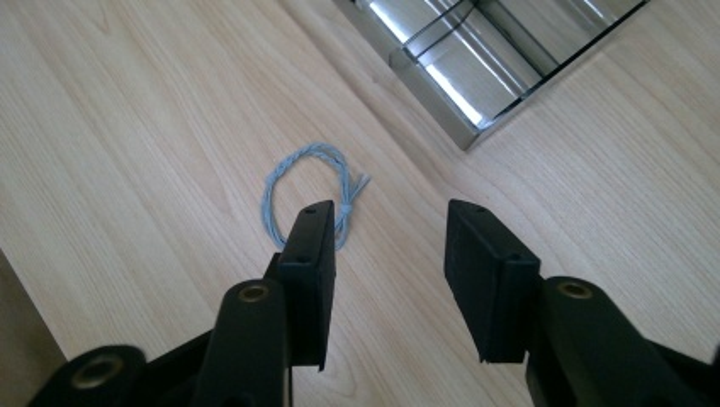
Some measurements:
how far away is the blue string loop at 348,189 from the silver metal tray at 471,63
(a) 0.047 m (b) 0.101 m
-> b
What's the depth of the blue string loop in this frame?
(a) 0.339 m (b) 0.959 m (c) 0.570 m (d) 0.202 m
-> d
